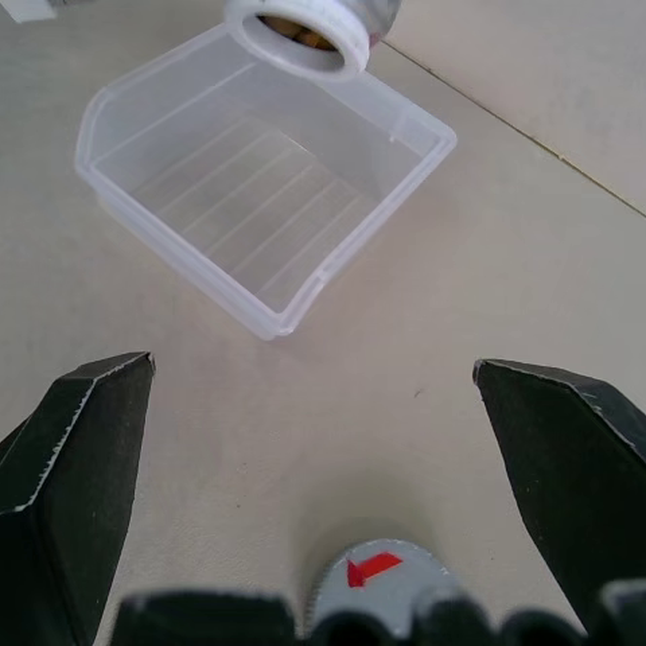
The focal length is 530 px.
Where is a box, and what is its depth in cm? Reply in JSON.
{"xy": [267, 201], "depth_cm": 25.2}
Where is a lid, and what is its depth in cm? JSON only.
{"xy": [374, 582], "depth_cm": 16.9}
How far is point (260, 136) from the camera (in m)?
0.27
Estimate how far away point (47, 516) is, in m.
0.06
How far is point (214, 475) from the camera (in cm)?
18.8
